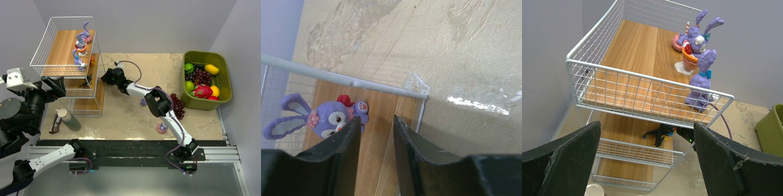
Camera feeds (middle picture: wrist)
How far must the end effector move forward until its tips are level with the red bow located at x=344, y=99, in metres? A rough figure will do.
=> 0.03m.
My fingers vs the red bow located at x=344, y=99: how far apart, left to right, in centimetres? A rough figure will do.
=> 3cm to the left.
